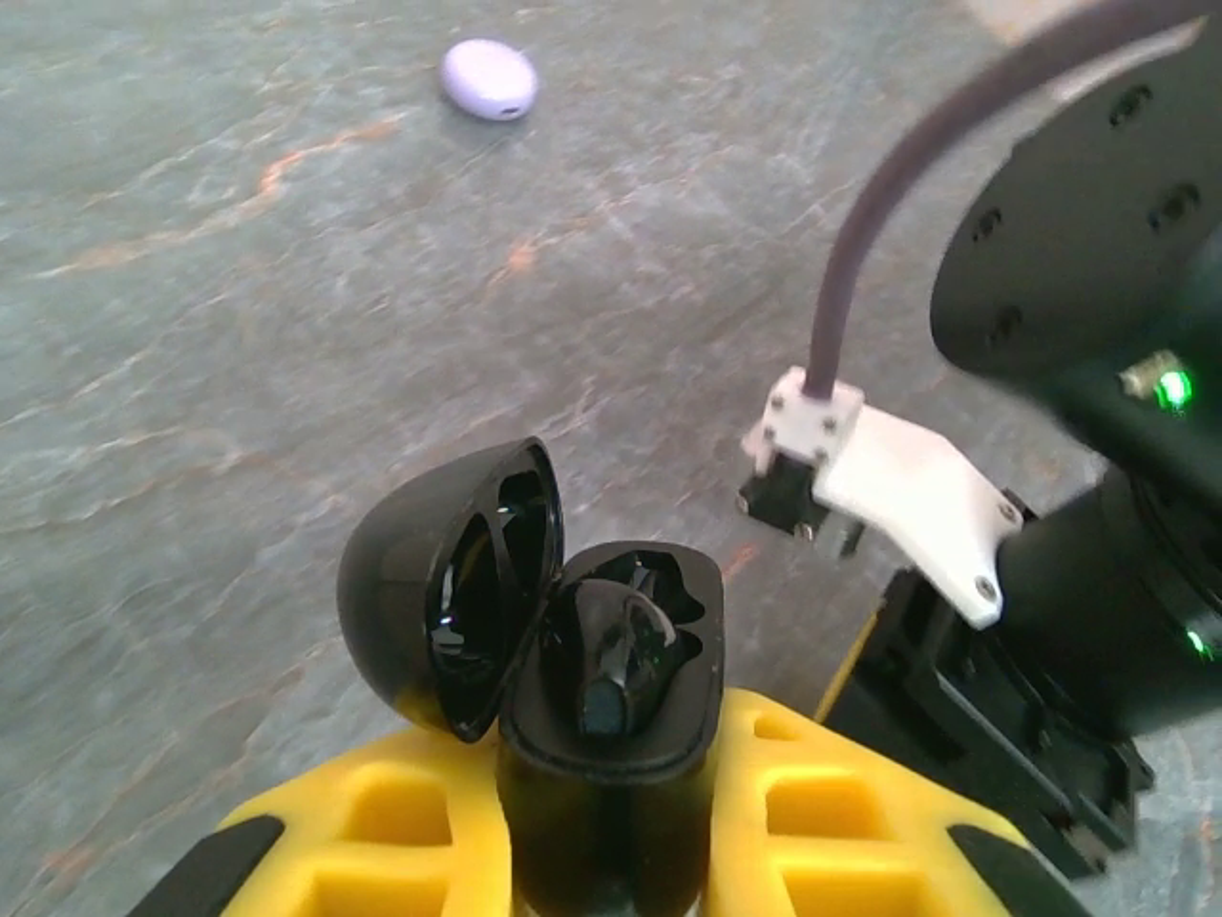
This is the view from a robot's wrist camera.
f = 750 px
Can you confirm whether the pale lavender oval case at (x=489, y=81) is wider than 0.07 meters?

no

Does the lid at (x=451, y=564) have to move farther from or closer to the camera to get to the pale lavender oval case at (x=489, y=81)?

farther

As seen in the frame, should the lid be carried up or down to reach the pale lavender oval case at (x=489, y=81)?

up

